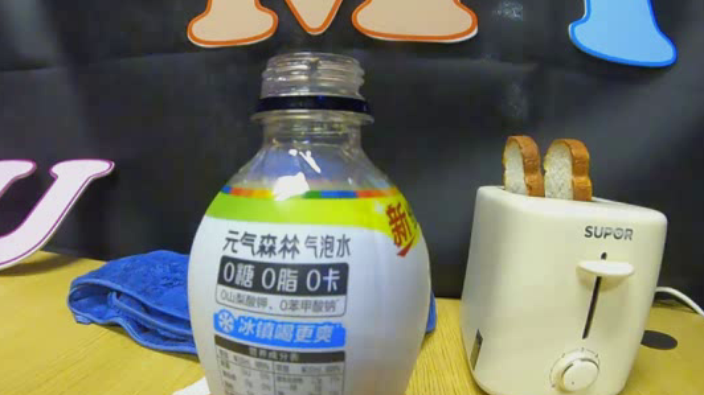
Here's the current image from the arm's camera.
Prompt: How far from the camera would you say the point at x=532, y=296 is?
A. 0.256 m
B. 0.133 m
C. 0.036 m
D. 0.069 m
Response: A. 0.256 m

Prompt: More than 0.6 m between the camera and the point at x=80, y=371?
A. Yes
B. No
Response: B. No

Prompt: What is the distance between the point at x=428, y=11 and the point at x=130, y=126, measured point to point?
A. 0.627 m
B. 0.443 m
C. 0.314 m
Response: B. 0.443 m

Prompt: What's the distance from my viewpoint to the point at x=136, y=296?
A. 0.248 m
B. 0.536 m
C. 0.365 m
Response: C. 0.365 m

Prompt: At what distance from the camera does the point at x=33, y=307 appear?
A. 0.369 m
B. 0.178 m
C. 0.085 m
D. 0.768 m
Response: A. 0.369 m

Prompt: Say whether the point at x=130, y=126 is located less than 1 m from the camera that shot this.
A. No
B. Yes
Response: B. Yes

